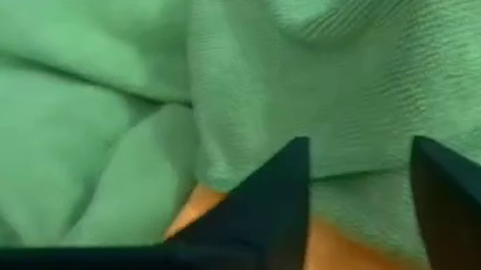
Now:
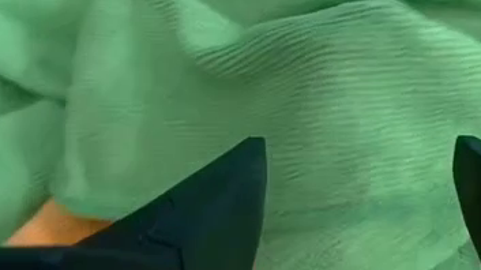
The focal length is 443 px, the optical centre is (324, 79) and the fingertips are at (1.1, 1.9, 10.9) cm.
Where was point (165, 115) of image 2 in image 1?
[283, 90]
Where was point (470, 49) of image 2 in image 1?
out of view
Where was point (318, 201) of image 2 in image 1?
[449, 129]
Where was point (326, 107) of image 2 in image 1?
[436, 41]
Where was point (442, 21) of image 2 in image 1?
out of view
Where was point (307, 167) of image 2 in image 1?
[430, 100]
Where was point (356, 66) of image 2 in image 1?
out of view
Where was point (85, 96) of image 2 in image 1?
[206, 89]
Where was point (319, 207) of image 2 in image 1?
[452, 135]
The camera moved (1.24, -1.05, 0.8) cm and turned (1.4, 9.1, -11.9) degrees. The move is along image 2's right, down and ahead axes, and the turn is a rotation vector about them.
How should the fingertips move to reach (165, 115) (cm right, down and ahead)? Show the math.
Same point in image 1: (283, 90)
Lens distortion: small
With the camera's turn undone = (283, 90) rotated by (-1.4, -9.1, 11.9) degrees = (208, 85)
Parallax in x = 208 − 165 = 43 px
Pixels from centre = 208 − 324 = -116 px
Depth = (focal length × move right − pixels from centre × move ahead) / parallax = (443 × 1.24 − (-116) × 0.8) / 43 = (549.32 − (-92.8)) / 43 = 642.12 / 43 = 14.9 cm
Right of the camera = (x − centre x) × depth / focal length = (165 − 324) × 14.9 / 443 = -5.3 cm
Down from the camera = (y − centre y) × depth / focal length = (115 − 79) × 14.9 / 443 = 1.2 cm
From the fingertips = (right, down, depth) − fingertips = (-5.3, 1.2, 14.9) − (1.1, 1.9, 10.9) = (-6.4, -0.7, 4.0) cm
Would the fingertips close on that exact spot? no
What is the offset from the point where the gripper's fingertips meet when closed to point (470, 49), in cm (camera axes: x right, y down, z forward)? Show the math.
Same point in image 1: out of view, so can't triangulate
Depth ≈ 12.9 cm
Right of the camera = (x − centre x) × depth / focal length = (470 − 324) × 12.9 / 443 = 4.3 cm
Down from the camera = (y − centre y) × depth / focal length = (49 − 79) × 12.9 / 443 = -0.9 cm
From the fingertips = (right, down, depth) − fingertips = (4.3, -0.9, 12.9) − (1.1, 1.9, 10.9) = (3.2, -2.8, 2.0) cm
Would the fingertips close on that exact spot? no
